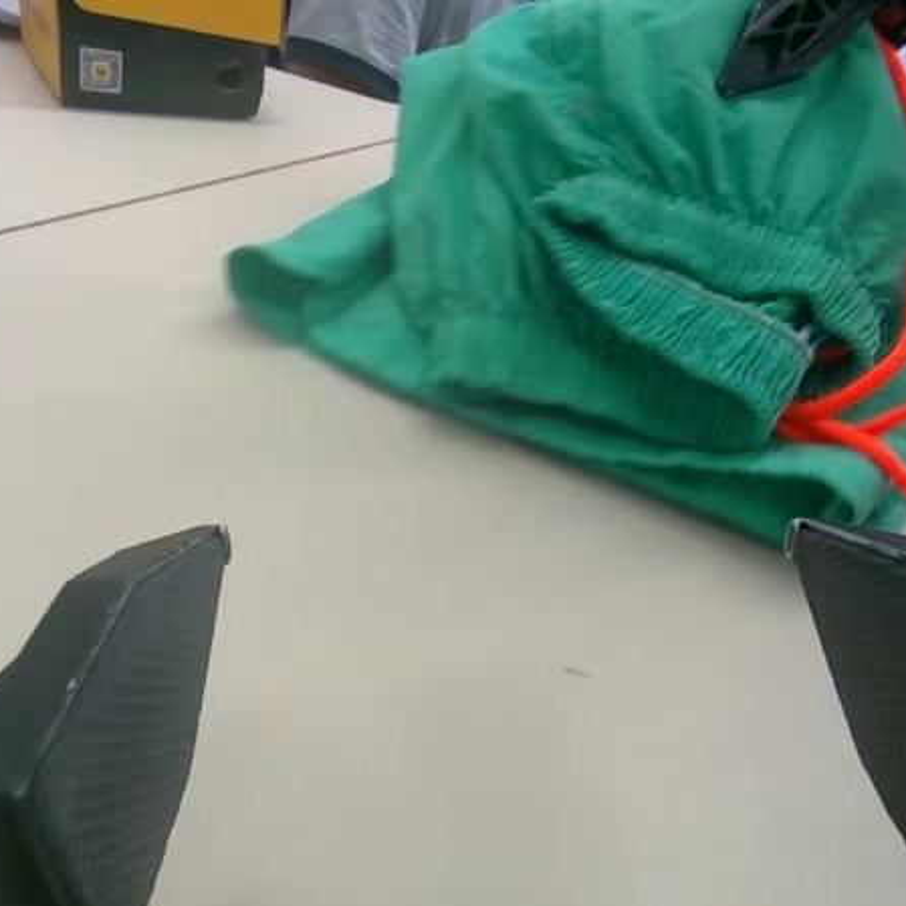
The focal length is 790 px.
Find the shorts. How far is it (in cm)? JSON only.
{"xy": [624, 305], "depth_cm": 23.4}
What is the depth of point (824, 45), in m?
0.254
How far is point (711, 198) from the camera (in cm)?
25.2
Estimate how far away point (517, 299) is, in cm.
25.4
